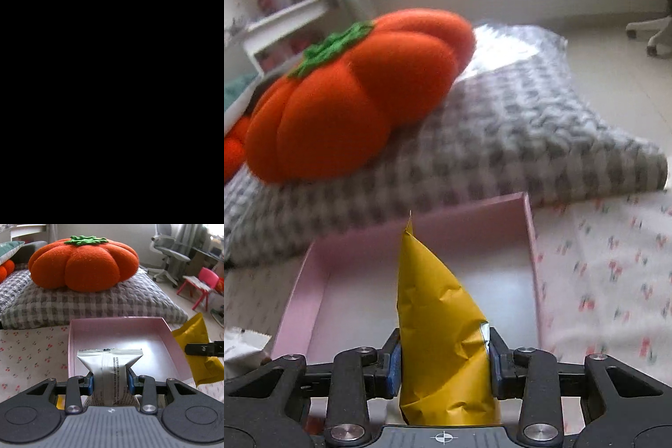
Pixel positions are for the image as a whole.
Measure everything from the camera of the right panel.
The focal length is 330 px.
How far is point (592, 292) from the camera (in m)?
0.263
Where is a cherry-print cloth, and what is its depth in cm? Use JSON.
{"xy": [665, 287], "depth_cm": 23.5}
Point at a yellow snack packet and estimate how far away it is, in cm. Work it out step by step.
Position in the image: (440, 327)
Edge pixels: (399, 325), (487, 323)
Size in pixels = √((487 − 399)² + (325 − 323)²) = 88 px
Actual size ≈ 3.2 cm
Depth = focal length × actual size / size in pixels = 330 × 3.2 / 88 = 12.0 cm
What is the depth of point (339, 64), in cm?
33.0
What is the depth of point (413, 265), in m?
0.120
